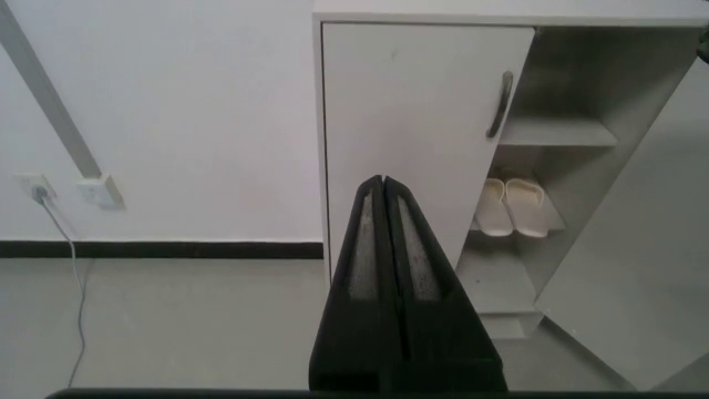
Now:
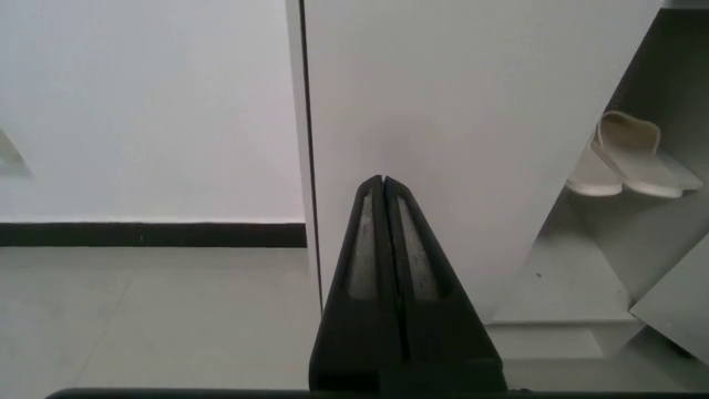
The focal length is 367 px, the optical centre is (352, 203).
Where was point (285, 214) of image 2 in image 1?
[302, 235]
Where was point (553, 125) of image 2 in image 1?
[455, 210]
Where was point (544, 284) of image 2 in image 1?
[480, 287]
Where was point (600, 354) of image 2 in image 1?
[523, 335]
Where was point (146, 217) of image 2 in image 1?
[203, 238]
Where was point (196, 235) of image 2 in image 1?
[238, 250]
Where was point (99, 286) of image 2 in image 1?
[171, 288]
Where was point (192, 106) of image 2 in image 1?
[244, 168]
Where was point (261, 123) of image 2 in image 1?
[291, 178]
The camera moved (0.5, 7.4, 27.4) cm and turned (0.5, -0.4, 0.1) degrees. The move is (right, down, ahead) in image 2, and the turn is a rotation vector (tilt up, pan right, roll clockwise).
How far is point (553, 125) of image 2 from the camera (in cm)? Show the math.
Same point in image 1: (455, 210)
Lens distortion: small
With the camera's turn undone = (455, 210) rotated by (-0.5, 0.4, -0.1) degrees = (458, 213)
Shift in x = 458 - 553 = -95 px
Pixels from centre = 458 - 352 = 106 px
Depth = (focal length * move right - pixels from centre * move ahead) / shift = (367 * 0.5 - 106 * 27.4) / (-95) = (183.5 - 2904.4) / (-95) = -2720.9 / (-95) = 28.6 cm
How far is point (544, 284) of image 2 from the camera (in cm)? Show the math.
Same point in image 1: (480, 287)
Lens distortion: small
With the camera's turn undone = (480, 287) rotated by (-0.5, 0.4, -0.1) degrees = (483, 290)
Shift in x = 483 - 544 = -61 px
Pixels from centre = 483 - 352 = 131 px
Depth = (focal length * move right - pixels from centre * move ahead) / shift = (367 * 0.5 - 131 * 27.4) / (-61) = (183.5 - 3589.4) / (-61) = -3405.9 / (-61) = 55.8 cm
